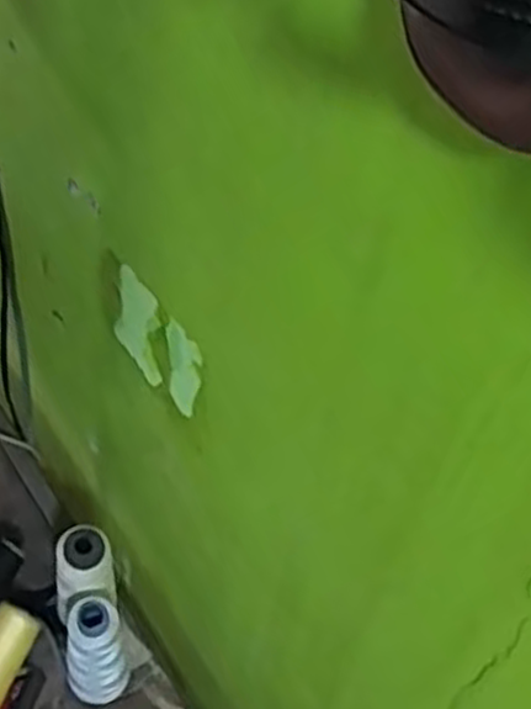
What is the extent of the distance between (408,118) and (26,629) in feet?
1.66

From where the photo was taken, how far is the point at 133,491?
747mm

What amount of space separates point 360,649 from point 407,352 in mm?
213

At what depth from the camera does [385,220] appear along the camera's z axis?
1.028 ft

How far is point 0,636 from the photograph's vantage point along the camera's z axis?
64.4 cm

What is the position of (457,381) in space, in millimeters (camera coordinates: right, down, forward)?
(67, 9, 335)

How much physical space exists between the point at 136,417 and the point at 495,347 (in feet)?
1.32

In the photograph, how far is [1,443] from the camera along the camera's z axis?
78.7 centimetres

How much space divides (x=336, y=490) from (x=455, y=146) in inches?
9.35

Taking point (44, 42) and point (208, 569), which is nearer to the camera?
point (44, 42)

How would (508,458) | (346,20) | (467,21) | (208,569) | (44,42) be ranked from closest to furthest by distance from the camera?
(467,21) < (346,20) < (508,458) < (44,42) < (208,569)

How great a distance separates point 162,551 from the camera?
748mm

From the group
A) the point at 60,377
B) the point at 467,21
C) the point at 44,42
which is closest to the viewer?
the point at 467,21

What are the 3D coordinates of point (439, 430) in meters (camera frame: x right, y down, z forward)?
(0.065, 0.028, 0.359)

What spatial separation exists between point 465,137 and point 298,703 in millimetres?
446

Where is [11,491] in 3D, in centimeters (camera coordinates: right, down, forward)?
(-22.1, 11.9, 77.6)

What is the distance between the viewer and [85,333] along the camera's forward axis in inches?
26.81

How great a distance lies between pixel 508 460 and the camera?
1.090 ft

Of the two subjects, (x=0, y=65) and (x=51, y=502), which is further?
(x=51, y=502)

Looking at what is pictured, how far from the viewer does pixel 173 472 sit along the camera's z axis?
65.3 centimetres

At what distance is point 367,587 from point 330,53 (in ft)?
0.90

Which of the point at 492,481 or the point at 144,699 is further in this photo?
the point at 144,699

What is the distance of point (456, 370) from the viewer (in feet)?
1.09
